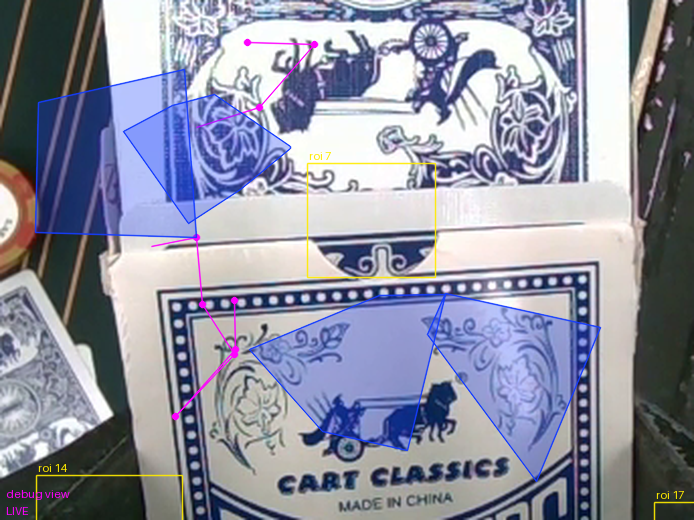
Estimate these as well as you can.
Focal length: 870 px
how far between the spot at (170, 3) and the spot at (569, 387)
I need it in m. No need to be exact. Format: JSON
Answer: {"estimate_m": 0.07}
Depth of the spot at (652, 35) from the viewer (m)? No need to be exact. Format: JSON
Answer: {"estimate_m": 0.33}
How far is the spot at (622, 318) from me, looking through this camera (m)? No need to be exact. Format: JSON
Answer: {"estimate_m": 0.11}
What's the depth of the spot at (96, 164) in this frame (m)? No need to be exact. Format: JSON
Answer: {"estimate_m": 0.34}
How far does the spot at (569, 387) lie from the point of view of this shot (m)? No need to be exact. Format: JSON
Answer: {"estimate_m": 0.11}
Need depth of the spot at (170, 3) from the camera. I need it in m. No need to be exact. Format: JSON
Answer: {"estimate_m": 0.11}
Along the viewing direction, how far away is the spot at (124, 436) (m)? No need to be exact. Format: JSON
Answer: {"estimate_m": 0.11}
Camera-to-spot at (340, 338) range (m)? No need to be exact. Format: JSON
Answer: {"estimate_m": 0.11}
